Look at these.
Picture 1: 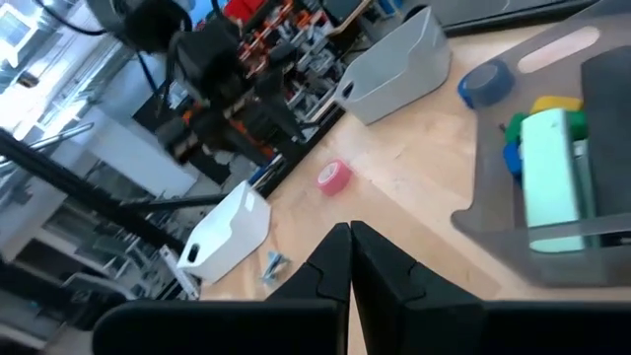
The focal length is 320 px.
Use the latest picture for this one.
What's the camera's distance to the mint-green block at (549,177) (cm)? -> 21.1
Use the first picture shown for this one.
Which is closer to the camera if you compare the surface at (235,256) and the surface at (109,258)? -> surface at (235,256)
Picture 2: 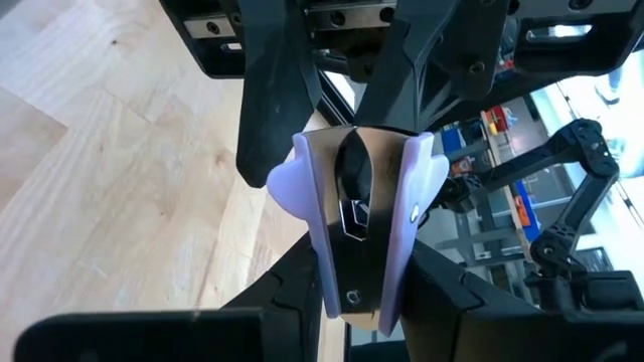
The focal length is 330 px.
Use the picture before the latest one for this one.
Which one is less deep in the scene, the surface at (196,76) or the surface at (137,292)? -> surface at (196,76)
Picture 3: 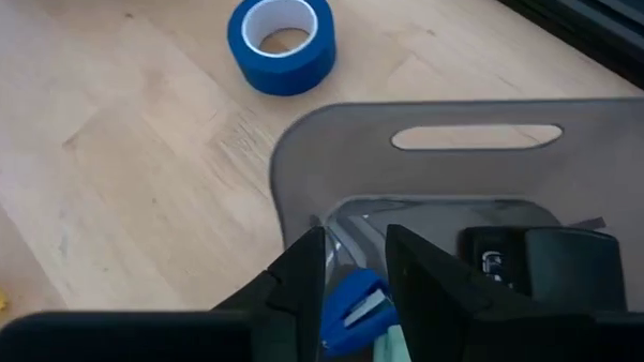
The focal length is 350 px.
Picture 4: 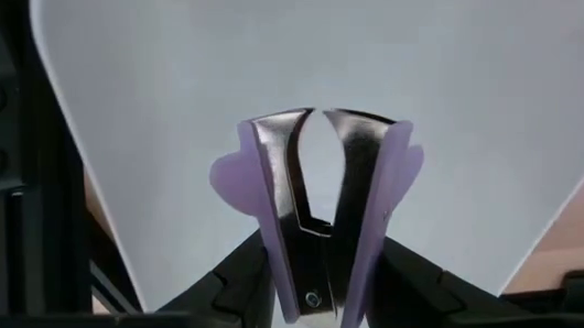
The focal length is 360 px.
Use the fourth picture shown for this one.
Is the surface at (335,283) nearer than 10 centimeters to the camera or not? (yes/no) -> yes
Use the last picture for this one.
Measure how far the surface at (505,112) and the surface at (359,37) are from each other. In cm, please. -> 7.6
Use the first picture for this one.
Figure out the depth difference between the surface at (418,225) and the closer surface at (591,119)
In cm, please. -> 13.6
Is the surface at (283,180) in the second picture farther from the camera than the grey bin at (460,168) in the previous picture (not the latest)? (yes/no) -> no
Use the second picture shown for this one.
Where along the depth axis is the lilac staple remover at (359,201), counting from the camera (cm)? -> 8.3
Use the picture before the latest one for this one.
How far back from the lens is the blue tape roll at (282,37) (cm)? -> 21.4
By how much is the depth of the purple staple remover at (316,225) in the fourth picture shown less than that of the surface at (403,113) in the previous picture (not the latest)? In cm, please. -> 2.4
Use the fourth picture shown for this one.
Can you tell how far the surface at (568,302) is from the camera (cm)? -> 23.5
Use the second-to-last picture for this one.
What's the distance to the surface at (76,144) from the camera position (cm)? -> 20.6
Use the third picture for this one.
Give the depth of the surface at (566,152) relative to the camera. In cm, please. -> 12.1
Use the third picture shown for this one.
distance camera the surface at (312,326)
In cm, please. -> 7.2
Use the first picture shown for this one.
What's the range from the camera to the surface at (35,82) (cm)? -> 370.9
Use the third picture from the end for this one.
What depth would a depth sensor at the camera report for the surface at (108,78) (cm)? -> 24.8
